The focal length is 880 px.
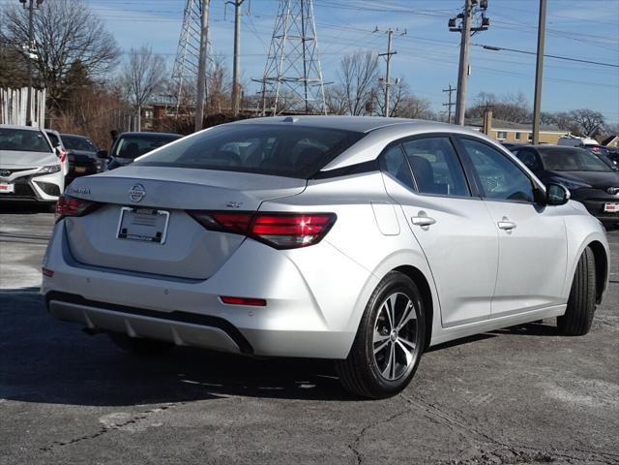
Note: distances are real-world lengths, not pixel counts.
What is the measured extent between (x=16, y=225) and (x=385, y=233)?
10.4m

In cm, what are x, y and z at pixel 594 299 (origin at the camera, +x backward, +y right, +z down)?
(-681, 221, 52)

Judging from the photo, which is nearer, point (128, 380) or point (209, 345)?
point (209, 345)

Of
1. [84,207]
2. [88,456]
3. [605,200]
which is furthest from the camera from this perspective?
[605,200]

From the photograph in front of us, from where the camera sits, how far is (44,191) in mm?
15297

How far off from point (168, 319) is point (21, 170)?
1163 centimetres

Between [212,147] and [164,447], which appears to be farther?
[212,147]

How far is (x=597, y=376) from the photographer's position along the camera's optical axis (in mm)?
5656

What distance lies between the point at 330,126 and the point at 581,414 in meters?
2.19

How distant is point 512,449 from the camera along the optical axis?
13.6 ft

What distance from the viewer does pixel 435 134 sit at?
559 cm

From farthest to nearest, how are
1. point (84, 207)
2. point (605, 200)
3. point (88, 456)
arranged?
point (605, 200) → point (84, 207) → point (88, 456)

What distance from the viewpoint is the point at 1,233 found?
12.5 metres

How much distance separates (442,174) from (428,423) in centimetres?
167

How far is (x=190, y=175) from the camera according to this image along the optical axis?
460 cm

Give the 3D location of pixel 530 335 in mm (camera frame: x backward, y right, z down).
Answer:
(-6898, 1740, 811)

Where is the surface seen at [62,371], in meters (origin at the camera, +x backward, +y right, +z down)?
(-5.21, -1.47, 0.83)

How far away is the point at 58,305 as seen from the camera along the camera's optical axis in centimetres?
473

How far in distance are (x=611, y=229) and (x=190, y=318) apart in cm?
1435

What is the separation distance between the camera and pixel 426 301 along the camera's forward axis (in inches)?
201

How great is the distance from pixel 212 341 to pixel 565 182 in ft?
42.7

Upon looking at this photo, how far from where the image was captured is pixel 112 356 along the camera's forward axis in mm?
5680
